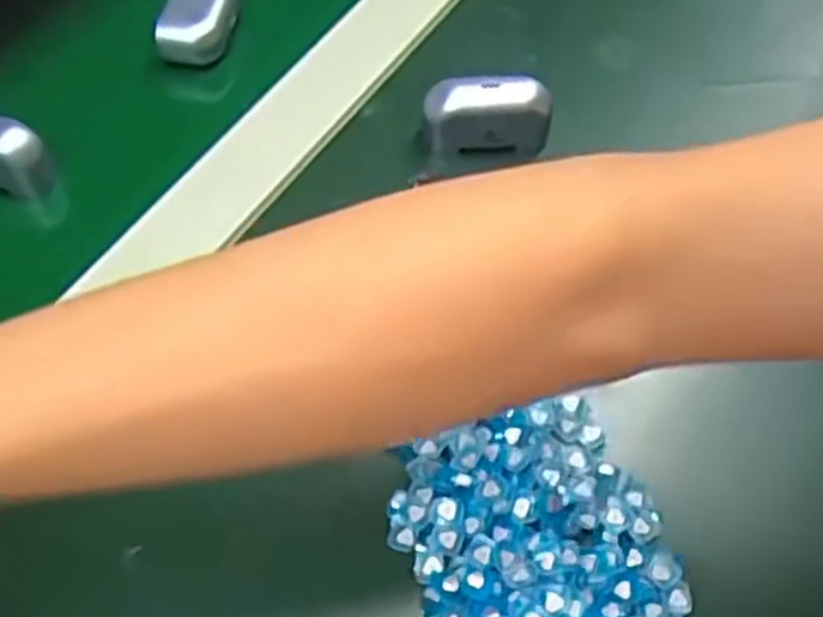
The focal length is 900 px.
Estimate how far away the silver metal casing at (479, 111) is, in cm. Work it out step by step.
Edge pixels: (422, 113), (552, 113)
Actual span ≈ 6.0 cm
Span in the image = 552 - 422 = 130 px
Depth = focal length * actual span / span in the image = 900 * 6.0 / 130 = 41.5 cm
